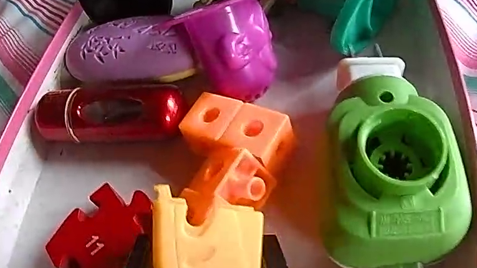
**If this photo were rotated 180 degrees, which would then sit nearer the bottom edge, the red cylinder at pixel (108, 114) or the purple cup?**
The purple cup

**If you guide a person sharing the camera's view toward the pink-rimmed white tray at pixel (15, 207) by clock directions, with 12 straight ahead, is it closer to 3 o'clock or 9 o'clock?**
9 o'clock

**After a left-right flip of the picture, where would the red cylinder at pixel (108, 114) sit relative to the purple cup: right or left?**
Right

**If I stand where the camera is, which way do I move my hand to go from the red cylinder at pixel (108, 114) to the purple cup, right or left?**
Right

